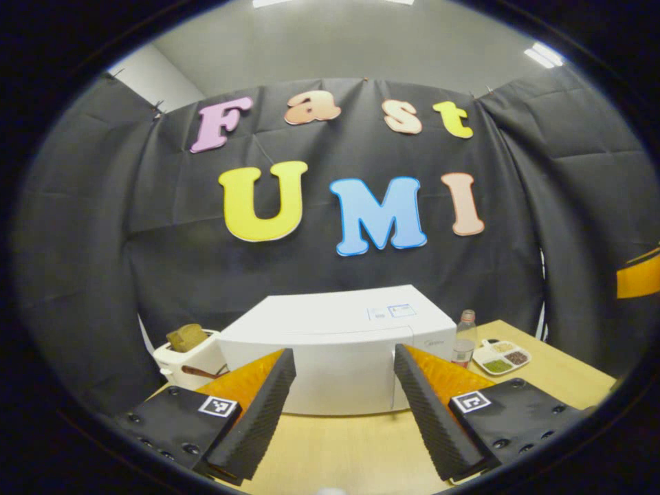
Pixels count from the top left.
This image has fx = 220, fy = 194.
Input: From the camera, how far is point <447, 122>? Don't use digits.
Output: eighty-six centimetres
Input: Give me the range from the camera to point <214, 160>. Don't use digits.
Output: seventy-eight centimetres
Input: Now find how far point <194, 305> is from point <216, 291>. Don't use digits.
Output: twelve centimetres
Input: Need depth of point <181, 178> from the camera. Don't use digits.
Output: seventy-four centimetres
Input: Can you measure point <478, 249> to point <181, 178>? Don't use digits.
Output: one hundred thirty-three centimetres
